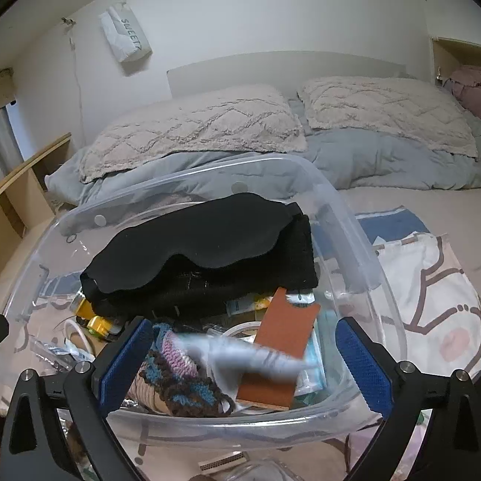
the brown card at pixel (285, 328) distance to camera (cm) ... 19.1
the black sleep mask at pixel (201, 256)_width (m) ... 0.118
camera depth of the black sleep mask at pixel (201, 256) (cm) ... 20.1
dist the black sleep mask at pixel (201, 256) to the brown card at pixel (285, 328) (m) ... 0.098
